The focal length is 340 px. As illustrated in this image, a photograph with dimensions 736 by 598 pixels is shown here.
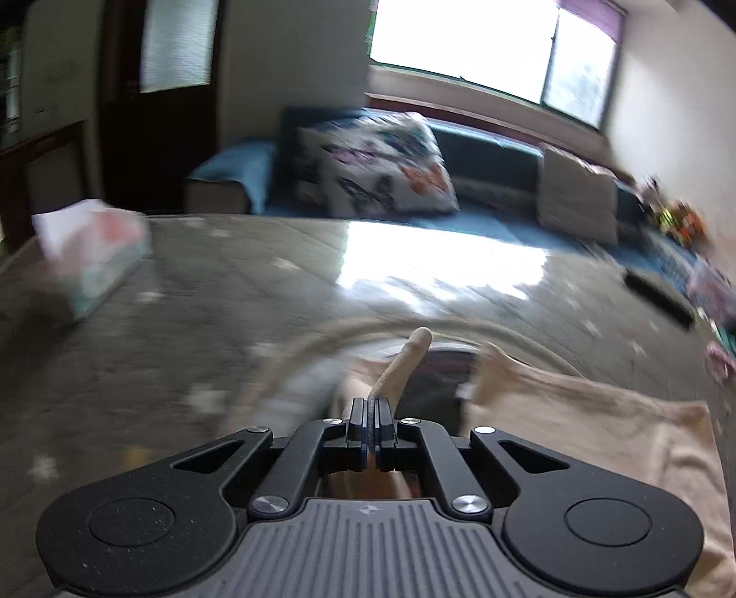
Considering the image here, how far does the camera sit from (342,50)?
4.274 feet

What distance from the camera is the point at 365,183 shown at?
4.095 feet

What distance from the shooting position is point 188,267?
311 millimetres

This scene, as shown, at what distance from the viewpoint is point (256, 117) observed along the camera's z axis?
1469 millimetres

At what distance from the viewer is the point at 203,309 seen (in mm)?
266

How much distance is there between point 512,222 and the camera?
1.531 metres

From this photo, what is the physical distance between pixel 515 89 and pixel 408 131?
58.22 inches

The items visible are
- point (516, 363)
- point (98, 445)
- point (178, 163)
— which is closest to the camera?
point (98, 445)

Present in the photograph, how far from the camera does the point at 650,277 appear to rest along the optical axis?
49.7cm

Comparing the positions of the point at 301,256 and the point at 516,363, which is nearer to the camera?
the point at 516,363

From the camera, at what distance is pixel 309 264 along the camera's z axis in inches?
13.44

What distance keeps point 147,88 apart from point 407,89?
1732 mm

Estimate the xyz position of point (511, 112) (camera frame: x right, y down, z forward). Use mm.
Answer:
(1036, -1530, 2001)

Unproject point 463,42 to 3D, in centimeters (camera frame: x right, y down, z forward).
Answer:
(67.4, -201.3, 177.7)

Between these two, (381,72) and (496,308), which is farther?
(381,72)

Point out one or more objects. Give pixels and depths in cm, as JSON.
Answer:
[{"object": "cream garment", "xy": [575, 414], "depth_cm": 22.9}, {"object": "tissue box", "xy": [92, 258], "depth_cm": 22.6}]

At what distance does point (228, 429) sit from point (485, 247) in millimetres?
386

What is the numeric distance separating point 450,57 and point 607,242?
166.3 cm
